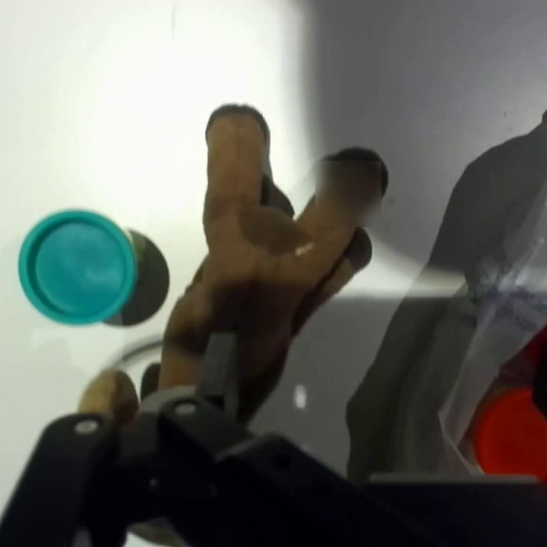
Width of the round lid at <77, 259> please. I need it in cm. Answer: ~5.1 cm
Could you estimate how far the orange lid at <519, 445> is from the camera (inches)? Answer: ~10.1 in
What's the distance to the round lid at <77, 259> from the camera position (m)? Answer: ~0.250 m
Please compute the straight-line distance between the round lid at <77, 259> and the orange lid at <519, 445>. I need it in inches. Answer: ~8.6 in
